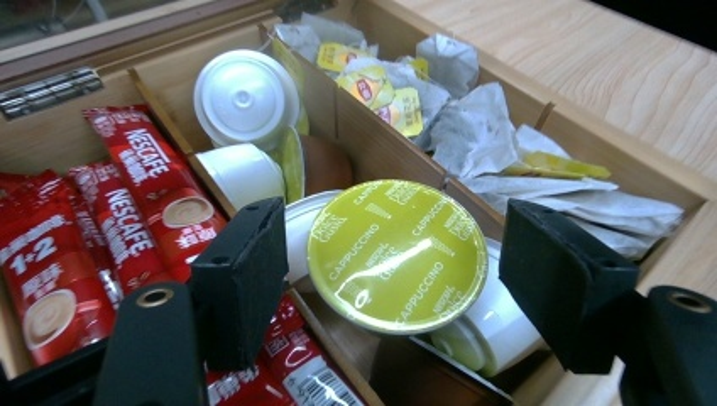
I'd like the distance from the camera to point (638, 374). about 0.059 meters
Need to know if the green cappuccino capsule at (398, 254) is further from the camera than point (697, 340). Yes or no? yes
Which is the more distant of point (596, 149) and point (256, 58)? point (256, 58)
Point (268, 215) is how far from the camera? about 0.081 meters
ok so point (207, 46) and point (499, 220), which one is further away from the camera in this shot point (207, 46)
